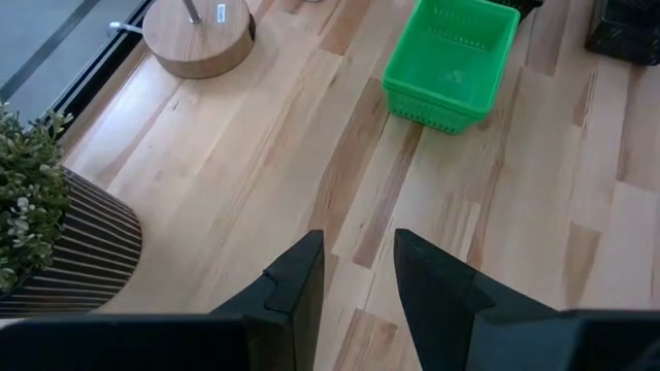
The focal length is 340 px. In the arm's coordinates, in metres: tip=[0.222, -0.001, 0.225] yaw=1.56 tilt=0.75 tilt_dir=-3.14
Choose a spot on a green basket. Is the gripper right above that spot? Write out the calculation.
Green basket: pixel (452, 63)
Where the gripper would land: (346, 303)
Offset right in the picture ≈ 0.144 m
Offset up in the picture ≈ 0.299 m
Picture right, in the arm's axes = (cos(yaw), sin(yaw)) = (cos(1.56), sin(1.56)) = (0.011, 1.000)
Picture up, in the arm's axes = (-sin(yaw), cos(yaw)) = (-1.000, 0.011)
Move = offset right * picture right + offset up * picture up = 0.144 * (0.011, 1.000) + 0.299 * (-1.000, 0.011) = (-0.297, 0.147) m
New position = tip + move = (0.222, -0.001) + (-0.297, 0.147) = (-0.075, 0.146) m
Distance to move = sqrt((-0.297)^2 + 0.147^2) = 0.331 m
Lined up (within 0.02 m)? 0.331 >= 0.02, so no
